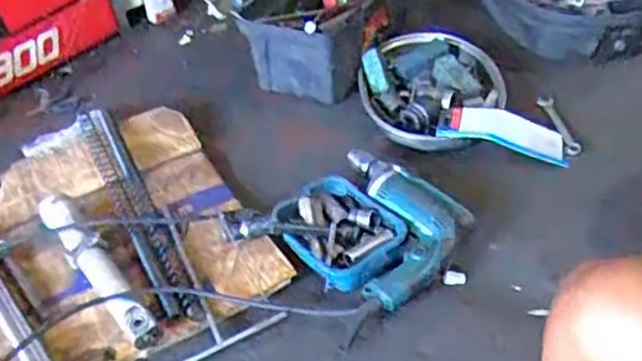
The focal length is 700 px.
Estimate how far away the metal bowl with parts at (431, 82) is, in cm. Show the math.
Edges: (358, 90), (506, 90)
Physical size ≈ 26.3 cm
Apparent size = 506 - 358 = 148 px
Depth = focal length * physical size / apparent size = 700 * 26.3 / 148 = 124.4 cm
